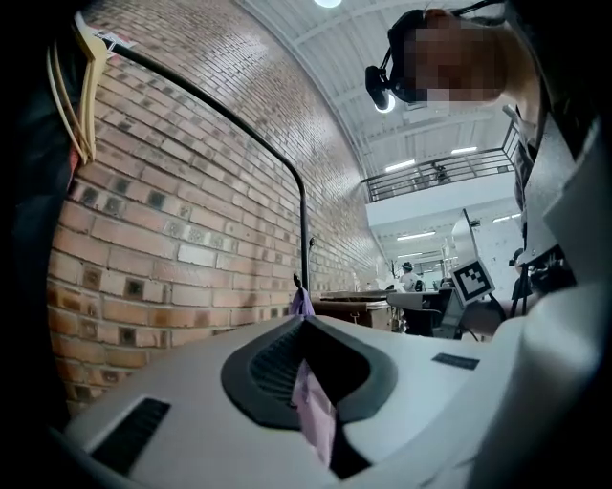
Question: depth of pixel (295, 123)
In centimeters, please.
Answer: ~105.4 cm.

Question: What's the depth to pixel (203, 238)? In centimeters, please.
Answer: ~39.9 cm.

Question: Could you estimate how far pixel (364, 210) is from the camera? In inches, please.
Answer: ~130.6 in.

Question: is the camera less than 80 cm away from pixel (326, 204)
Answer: No.

